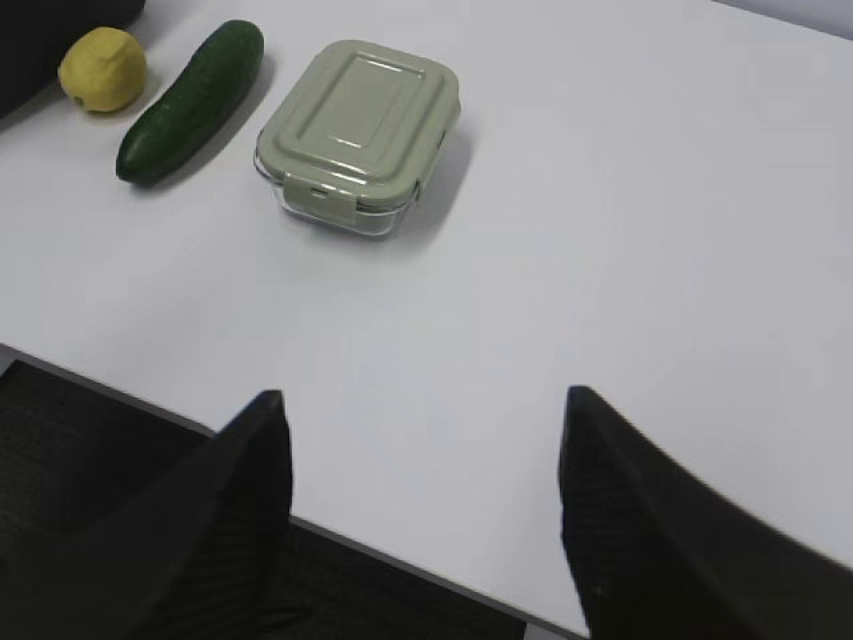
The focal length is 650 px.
Distance of the lemon near (101, 70) relative to the dark cucumber near (215, 83), in centimetres? Round it. Reply in plain English.
=> They're about 8 centimetres apart.
What's the distance to the dark cucumber from the camera position, in centimetres? Round it. Reply in plain English.
=> The camera is 45 centimetres from the dark cucumber.
Measure the width of the lemon from the image. Report lengths in centimetres. Round it. Reply in plain English.
=> About 6 centimetres across.
depth of the lemon
Report lengths in centimetres. Round it. Reply in plain English.
=> About 45 centimetres.
